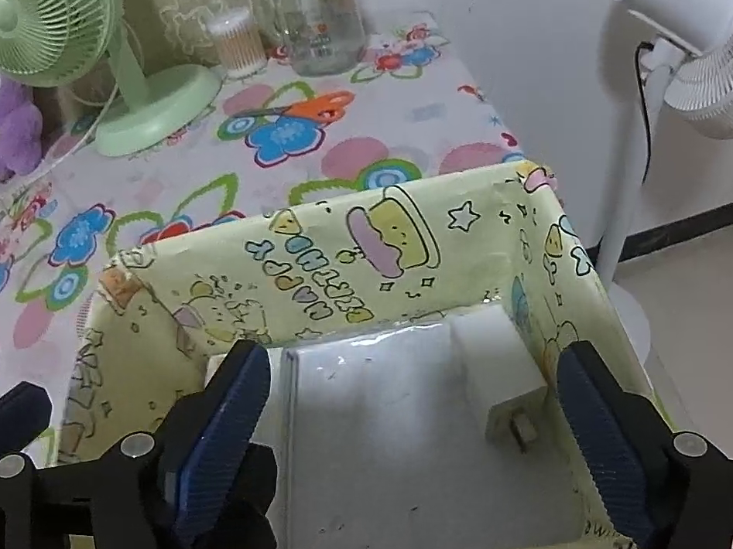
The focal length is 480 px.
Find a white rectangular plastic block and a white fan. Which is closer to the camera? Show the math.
White rectangular plastic block: at (508, 383), depth ≈ 18.1 cm
White fan: at (731, 52), depth ≈ 45.3 cm
Depths: 18.1 < 45.3
Answer: white rectangular plastic block
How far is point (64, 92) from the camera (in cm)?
54.5
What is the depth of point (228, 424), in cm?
8.4
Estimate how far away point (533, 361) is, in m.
0.19
